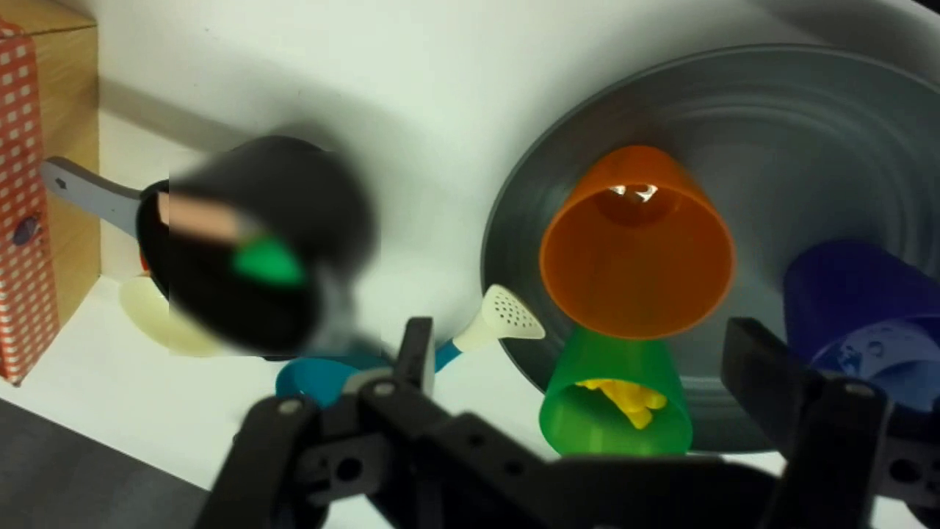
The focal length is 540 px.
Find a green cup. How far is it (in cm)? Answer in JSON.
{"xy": [585, 425], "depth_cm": 32.4}
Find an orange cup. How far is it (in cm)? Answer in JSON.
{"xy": [637, 245], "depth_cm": 28.7}
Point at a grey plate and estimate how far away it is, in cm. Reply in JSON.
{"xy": [797, 126], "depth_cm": 25.3}
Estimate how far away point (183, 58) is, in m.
0.317
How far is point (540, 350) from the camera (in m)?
0.348
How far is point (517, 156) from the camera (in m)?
0.304
